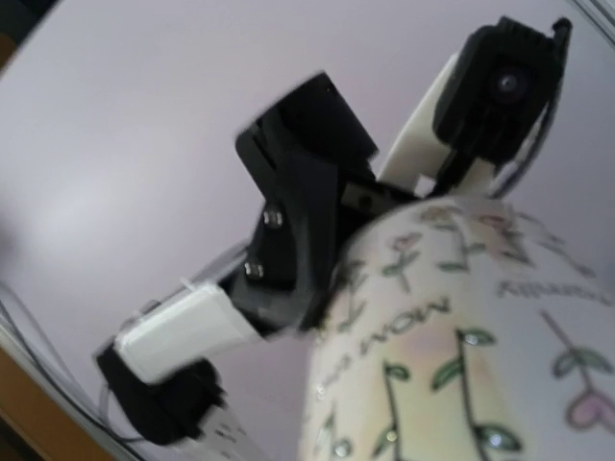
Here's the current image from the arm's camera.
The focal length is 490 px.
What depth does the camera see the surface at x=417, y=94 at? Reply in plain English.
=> The surface at x=417, y=94 lies at roughly 68.2 cm from the camera.
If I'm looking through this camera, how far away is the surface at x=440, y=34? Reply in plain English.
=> In camera coordinates, the surface at x=440, y=34 has a depth of 67.1 cm.
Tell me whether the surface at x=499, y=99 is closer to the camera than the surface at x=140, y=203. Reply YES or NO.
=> YES.
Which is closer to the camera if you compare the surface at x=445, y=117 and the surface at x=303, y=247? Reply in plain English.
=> Between the surface at x=445, y=117 and the surface at x=303, y=247, the lens is nearest to the surface at x=303, y=247.
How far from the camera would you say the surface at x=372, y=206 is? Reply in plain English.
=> The camera sees the surface at x=372, y=206 at a depth of 20.8 cm.
